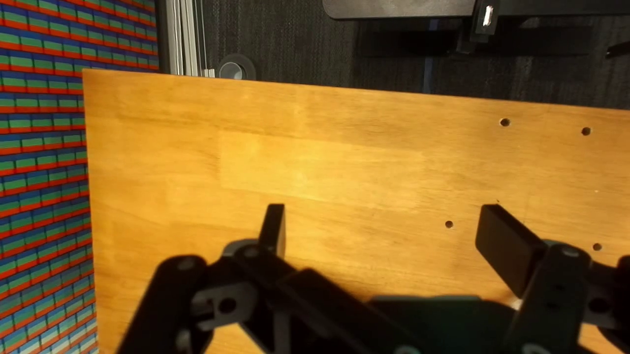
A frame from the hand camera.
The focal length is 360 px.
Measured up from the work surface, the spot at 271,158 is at 0.0 cm.
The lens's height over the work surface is 44.6 cm.
